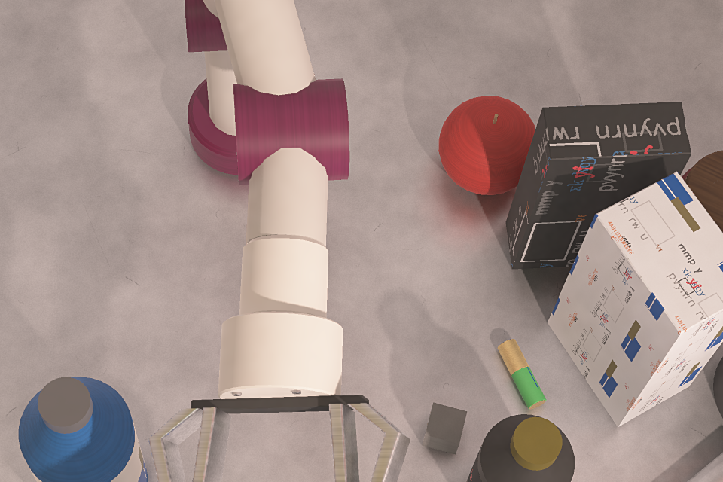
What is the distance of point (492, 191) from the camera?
1.08 m

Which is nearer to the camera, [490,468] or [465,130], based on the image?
[490,468]

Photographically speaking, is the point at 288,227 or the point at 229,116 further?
the point at 229,116

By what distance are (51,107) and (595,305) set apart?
445mm

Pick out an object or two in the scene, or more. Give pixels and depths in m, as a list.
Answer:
- bottle (80,434): 0.856 m

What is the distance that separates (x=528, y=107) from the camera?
3.753 feet

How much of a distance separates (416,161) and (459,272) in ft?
0.32

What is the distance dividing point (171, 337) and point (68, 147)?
0.17 m

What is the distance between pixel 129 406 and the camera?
102.4 centimetres

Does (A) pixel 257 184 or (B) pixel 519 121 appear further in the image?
(B) pixel 519 121

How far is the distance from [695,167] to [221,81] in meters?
0.34

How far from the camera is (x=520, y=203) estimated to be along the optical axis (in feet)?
3.41

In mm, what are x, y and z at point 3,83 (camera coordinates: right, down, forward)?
(-276, -122, 1129)

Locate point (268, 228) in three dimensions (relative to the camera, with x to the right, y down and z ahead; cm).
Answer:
(-5.2, -0.7, 81.7)

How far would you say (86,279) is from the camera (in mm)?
1063

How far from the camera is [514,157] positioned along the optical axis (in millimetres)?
1058

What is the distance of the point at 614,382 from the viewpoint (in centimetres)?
100.3

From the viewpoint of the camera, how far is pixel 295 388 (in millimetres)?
779
